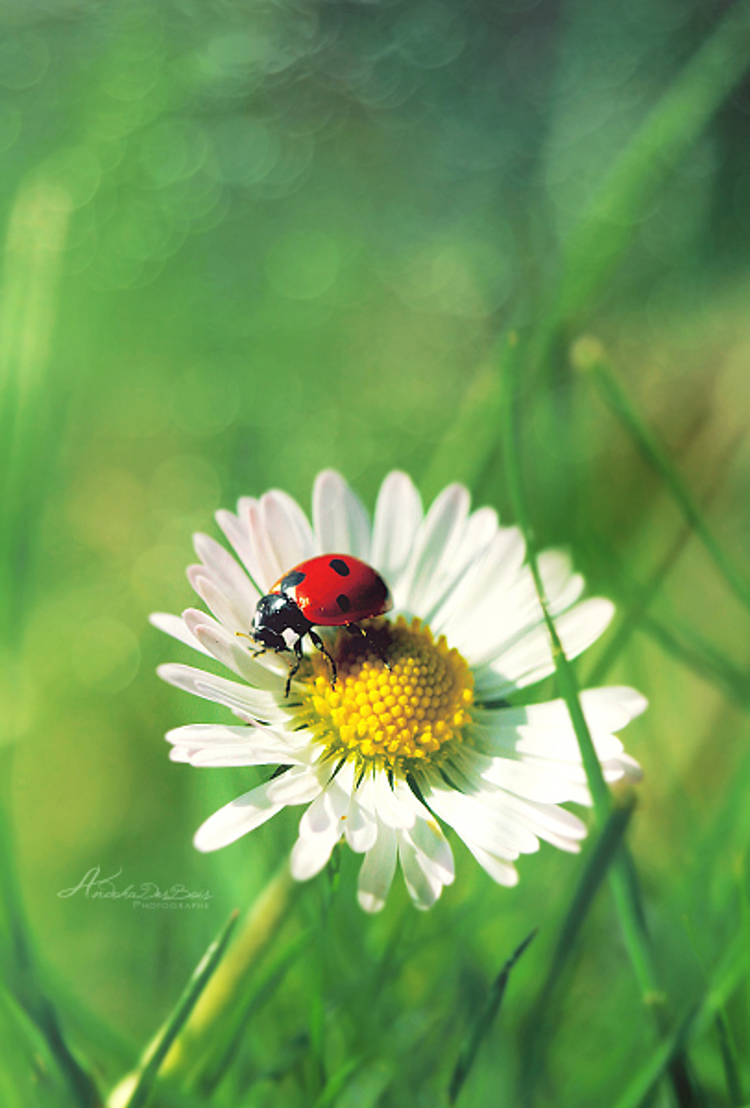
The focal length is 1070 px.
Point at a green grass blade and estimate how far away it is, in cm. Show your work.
Pixel: (532, 560)
Opposite edges: (510, 364), (603, 818)
Apparent size = sqrt((603 - 510)^2 + (818 - 364)^2) = 463 px
True size: about 2.1 cm
Distance = focal length * true size / apparent size = 1070 * 2.1 / 463 = 4.9 cm
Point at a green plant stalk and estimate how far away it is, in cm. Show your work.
Pixel: (586, 743)
Opposite edges: (508, 372), (675, 1081)
Apparent size = sqrt((675 - 508)^2 + (1081 - 372)^2) = 728 px
True size: about 3.2 cm
Distance = focal length * true size / apparent size = 1070 * 3.2 / 728 = 4.7 cm
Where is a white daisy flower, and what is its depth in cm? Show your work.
Pixel: (396, 689)
Opposite edges: (189, 571), (588, 796)
Apparent size = sqrt((588 - 189)^2 + (796 - 571)^2) = 458 px
True size: about 2.2 cm
Distance = focal length * true size / apparent size = 1070 * 2.2 / 458 = 5.1 cm
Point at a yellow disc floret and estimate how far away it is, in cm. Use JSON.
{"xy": [390, 697], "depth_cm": 5.1}
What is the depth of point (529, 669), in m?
0.055
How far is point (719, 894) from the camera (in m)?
0.061
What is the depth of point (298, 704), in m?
0.052
